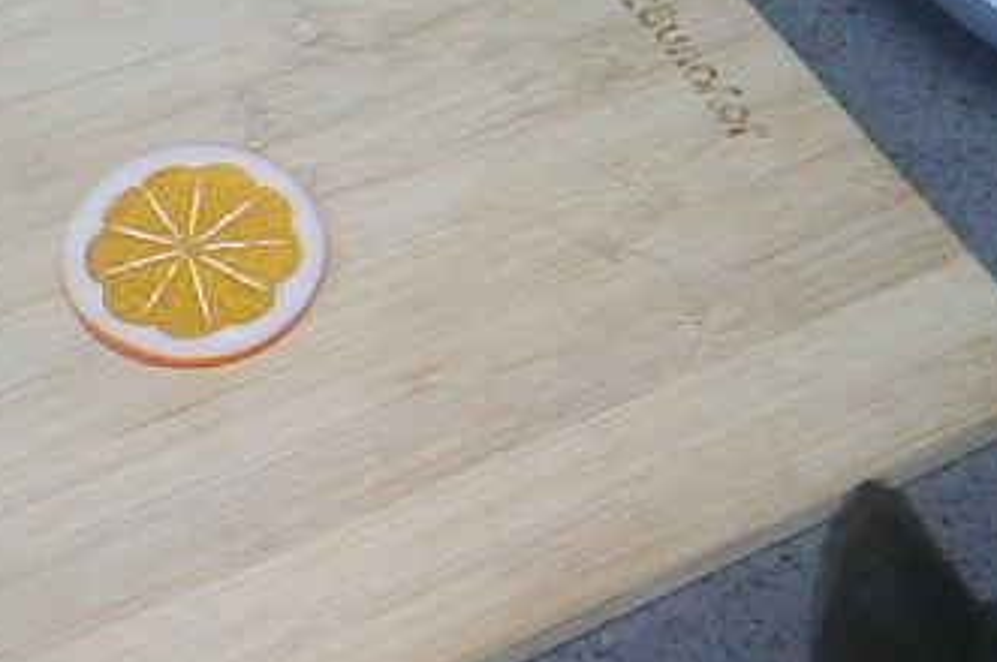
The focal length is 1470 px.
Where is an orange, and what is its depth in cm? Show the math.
Location: (194, 251)
Opposite edges: (64, 254), (323, 254)
Apparent span = 323 - 64 = 259 px
Physical span: about 5.6 cm
Depth = focal length * physical span / apparent span = 1470 * 5.6 / 259 = 31.8 cm
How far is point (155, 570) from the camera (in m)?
0.28
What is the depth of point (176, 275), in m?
0.31
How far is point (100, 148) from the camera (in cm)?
33.8
